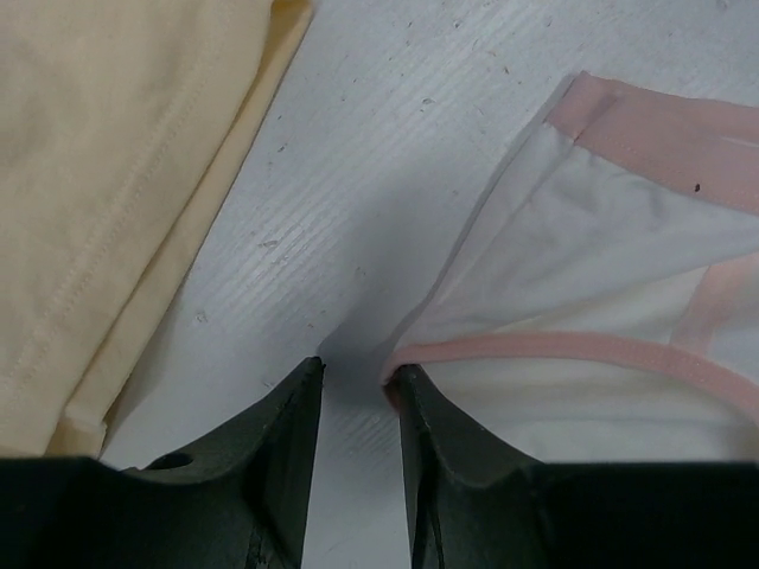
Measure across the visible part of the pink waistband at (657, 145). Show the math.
Physical size: about 2.3 cm
Opposite edges: (649, 178), (672, 96)
Size in the image = sqrt((672 - 649)^2 + (178 - 96)^2) = 85 px
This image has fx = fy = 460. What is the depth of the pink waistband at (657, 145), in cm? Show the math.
Distance from the camera = focal length * physical size / size in the image = 460 * 2.3 / 85 = 12.4 cm
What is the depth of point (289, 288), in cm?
14.7
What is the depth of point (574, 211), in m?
0.135
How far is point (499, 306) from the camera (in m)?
0.143
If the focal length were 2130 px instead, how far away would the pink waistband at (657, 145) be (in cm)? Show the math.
Distance from the camera = focal length * physical size / size in the image = 2130 * 2.3 / 85 = 57.6 cm
